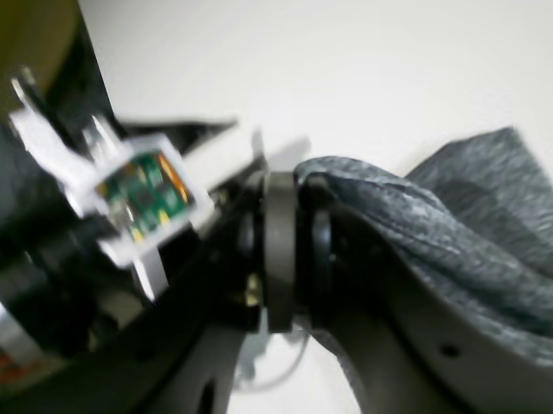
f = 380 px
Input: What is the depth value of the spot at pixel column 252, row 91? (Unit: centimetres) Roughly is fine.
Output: 33
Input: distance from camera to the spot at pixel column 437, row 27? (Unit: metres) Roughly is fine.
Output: 0.26
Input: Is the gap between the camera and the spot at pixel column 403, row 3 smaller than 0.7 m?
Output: yes
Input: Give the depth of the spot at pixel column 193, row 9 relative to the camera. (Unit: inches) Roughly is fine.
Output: 16
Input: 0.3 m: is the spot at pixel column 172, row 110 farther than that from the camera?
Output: yes
